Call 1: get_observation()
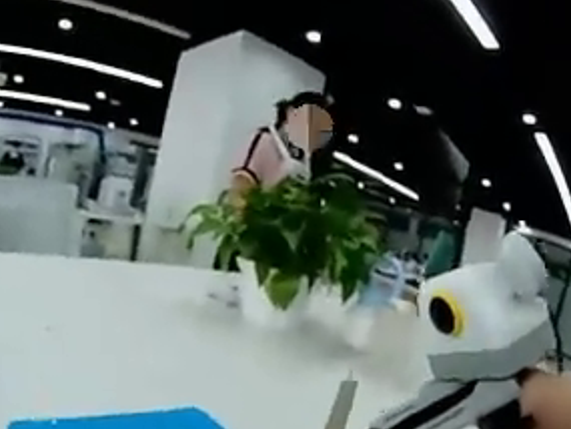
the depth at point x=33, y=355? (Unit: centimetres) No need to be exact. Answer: Looks like 43 centimetres.
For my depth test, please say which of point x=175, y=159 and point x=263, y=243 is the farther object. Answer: Point x=175, y=159 is the more distant one.
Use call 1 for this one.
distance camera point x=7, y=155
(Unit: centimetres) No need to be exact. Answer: 402 centimetres.
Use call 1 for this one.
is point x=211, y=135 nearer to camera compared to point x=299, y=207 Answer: No.
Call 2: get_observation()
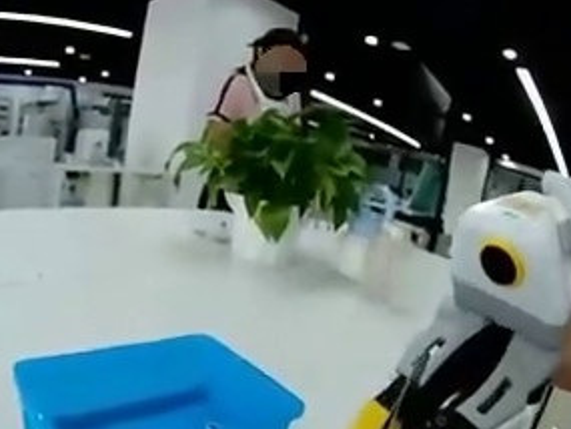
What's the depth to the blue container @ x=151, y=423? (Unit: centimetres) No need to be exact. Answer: Looks like 27 centimetres.
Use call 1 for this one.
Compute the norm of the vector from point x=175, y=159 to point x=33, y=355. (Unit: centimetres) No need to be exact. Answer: Approximately 326 centimetres.
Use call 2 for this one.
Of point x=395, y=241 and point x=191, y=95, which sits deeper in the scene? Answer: Point x=191, y=95 is the farther one.
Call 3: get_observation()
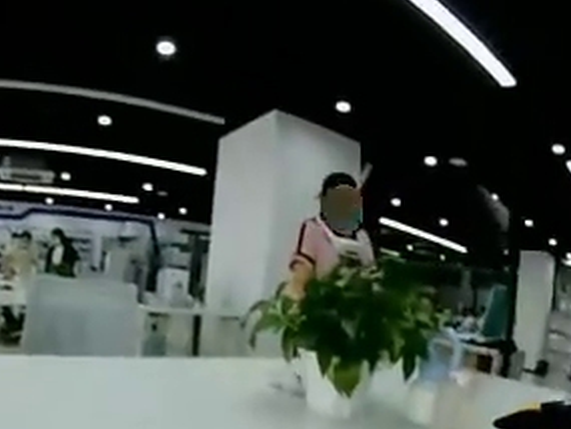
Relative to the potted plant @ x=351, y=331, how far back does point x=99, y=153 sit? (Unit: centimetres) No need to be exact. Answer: The gap is 381 centimetres.
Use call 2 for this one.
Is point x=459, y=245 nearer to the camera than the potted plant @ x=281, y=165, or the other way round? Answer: That's point x=459, y=245.
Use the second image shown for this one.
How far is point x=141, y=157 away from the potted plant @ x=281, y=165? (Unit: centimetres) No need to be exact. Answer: ~298 centimetres
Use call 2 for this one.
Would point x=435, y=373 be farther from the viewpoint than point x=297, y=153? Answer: No.
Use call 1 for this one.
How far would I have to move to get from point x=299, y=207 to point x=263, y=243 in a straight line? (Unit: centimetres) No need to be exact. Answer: It comes to 10 centimetres.
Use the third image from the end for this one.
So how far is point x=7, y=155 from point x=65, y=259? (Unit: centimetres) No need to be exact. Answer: Approximately 399 centimetres.
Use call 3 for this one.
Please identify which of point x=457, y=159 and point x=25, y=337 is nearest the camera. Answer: Looks like point x=25, y=337.
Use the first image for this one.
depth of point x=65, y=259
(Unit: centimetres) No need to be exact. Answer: It's about 101 centimetres away.
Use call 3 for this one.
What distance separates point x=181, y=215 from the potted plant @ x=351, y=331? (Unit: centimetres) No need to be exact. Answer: About 454 centimetres apart.
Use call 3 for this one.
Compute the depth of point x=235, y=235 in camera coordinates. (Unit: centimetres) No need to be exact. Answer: 362 centimetres, roughly.
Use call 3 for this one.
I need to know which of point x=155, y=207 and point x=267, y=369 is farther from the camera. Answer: Point x=155, y=207.
